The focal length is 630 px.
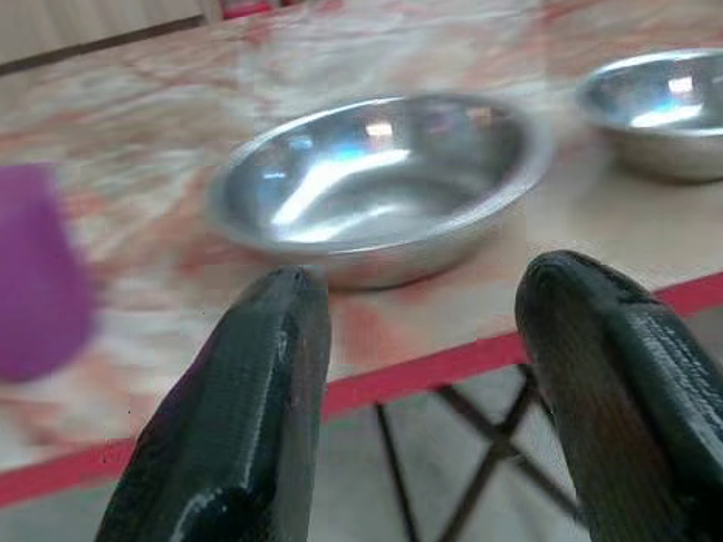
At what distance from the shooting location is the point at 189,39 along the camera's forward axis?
0.887 metres

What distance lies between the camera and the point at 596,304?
78 mm

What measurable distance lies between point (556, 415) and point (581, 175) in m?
0.270

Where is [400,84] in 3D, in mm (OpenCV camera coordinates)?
(34, -164, 544)

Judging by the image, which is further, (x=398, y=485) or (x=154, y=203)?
(x=398, y=485)

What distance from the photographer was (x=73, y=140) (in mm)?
600

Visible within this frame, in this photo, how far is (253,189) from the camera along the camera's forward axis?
1.105ft

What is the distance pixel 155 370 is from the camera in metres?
0.279

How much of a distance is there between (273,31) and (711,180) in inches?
26.03

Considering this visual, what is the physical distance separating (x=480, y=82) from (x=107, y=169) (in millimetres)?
313

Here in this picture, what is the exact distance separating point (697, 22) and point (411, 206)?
0.382 metres

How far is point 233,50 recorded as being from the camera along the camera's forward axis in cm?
79.3

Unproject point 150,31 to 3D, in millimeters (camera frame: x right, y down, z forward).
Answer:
(-373, -423, 1096)

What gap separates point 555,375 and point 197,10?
1154 mm

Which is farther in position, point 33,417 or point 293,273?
point 33,417

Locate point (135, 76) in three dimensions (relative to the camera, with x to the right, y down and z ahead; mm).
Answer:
(-281, -242, 775)

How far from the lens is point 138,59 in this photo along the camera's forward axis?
84.1 cm

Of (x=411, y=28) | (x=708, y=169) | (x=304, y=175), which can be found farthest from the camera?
(x=411, y=28)

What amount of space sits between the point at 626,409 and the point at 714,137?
265mm

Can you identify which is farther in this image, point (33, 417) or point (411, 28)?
point (411, 28)

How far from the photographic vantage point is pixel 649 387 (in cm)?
6.4

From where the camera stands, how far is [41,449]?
10.00 inches

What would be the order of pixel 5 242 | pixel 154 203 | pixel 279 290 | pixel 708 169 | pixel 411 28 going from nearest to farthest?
1. pixel 279 290
2. pixel 5 242
3. pixel 708 169
4. pixel 154 203
5. pixel 411 28
